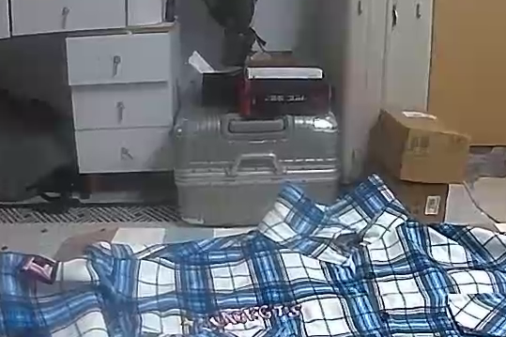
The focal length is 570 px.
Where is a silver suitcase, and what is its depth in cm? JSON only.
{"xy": [232, 162], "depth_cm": 149.5}
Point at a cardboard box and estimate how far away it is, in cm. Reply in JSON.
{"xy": [414, 145], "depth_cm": 142.3}
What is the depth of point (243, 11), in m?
1.798
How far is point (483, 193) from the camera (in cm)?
179.8
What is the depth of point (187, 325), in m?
0.489
